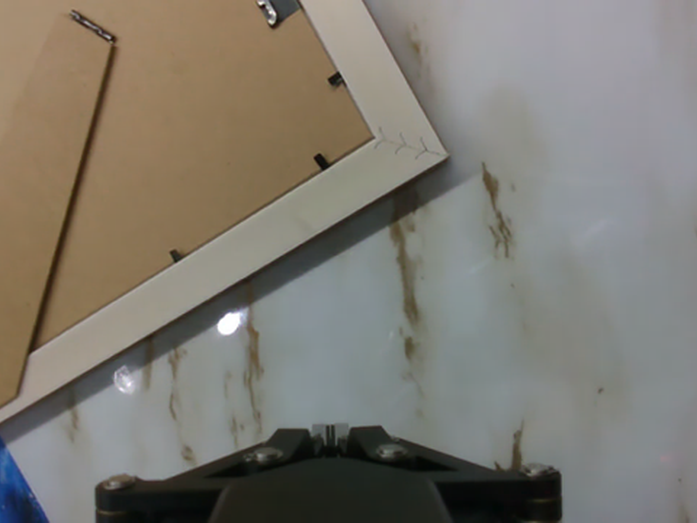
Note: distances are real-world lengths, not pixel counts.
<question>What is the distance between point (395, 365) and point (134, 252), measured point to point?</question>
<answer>15.2cm</answer>
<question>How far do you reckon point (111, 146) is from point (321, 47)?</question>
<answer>12.7cm</answer>
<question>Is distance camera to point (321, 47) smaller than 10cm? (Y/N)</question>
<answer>N</answer>
